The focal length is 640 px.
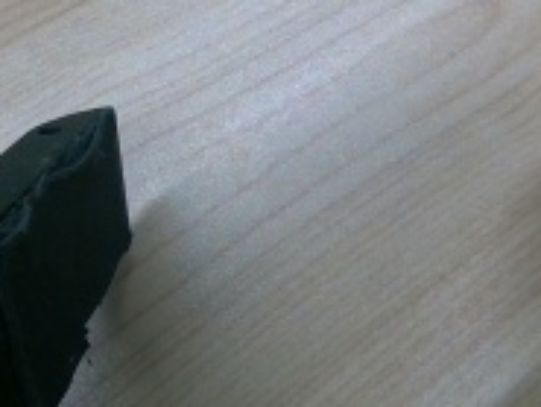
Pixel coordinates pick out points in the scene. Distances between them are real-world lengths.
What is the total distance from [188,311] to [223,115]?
1.36 inches

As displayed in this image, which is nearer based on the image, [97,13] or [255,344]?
[255,344]

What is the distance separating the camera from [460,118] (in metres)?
0.11

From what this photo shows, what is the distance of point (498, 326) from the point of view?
97mm

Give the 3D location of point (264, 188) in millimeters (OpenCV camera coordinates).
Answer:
(-1, -3, 108)

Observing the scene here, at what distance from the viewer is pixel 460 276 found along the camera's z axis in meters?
0.10

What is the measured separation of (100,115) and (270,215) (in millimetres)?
31

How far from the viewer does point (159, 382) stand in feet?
0.32

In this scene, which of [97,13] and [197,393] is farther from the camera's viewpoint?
[97,13]

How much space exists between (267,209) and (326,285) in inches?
0.63

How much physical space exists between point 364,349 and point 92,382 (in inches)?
1.62

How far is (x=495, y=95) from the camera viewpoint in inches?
4.35

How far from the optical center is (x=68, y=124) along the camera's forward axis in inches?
3.56

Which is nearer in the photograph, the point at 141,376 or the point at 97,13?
the point at 141,376

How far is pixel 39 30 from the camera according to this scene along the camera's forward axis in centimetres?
12.2

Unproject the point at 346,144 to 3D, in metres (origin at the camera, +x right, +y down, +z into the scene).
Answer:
(0.013, -0.010, 0.109)

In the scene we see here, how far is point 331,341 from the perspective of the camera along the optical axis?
3.88 inches

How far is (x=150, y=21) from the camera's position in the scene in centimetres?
12.1

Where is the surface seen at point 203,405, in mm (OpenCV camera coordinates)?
(-10, 30, 97)

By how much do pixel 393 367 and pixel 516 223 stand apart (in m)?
0.03
